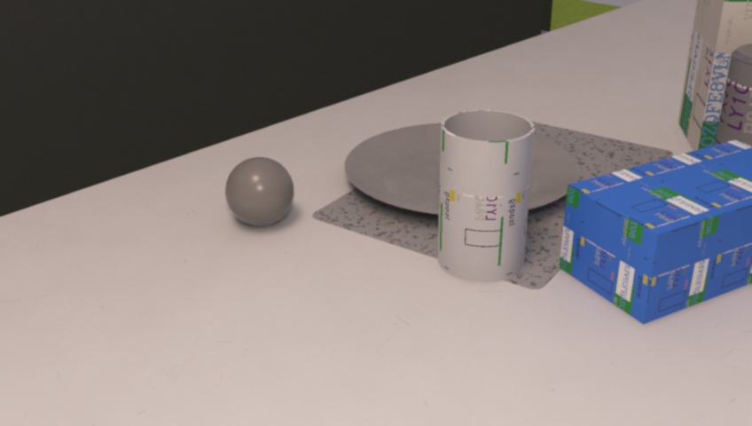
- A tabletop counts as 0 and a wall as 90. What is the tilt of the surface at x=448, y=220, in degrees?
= 90
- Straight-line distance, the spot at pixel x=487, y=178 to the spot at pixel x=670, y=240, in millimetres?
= 126
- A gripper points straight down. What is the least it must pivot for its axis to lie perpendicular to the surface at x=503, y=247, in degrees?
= 90
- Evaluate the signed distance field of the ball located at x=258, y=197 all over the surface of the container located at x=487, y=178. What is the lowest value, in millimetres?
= 128
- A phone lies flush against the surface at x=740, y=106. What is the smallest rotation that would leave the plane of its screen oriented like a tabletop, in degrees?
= 90
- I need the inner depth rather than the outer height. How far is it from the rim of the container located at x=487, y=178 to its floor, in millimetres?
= 103
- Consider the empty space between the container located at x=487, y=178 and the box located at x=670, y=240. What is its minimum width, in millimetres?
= 26
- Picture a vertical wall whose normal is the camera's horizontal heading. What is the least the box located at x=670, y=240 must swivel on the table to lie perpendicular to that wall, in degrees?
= 62
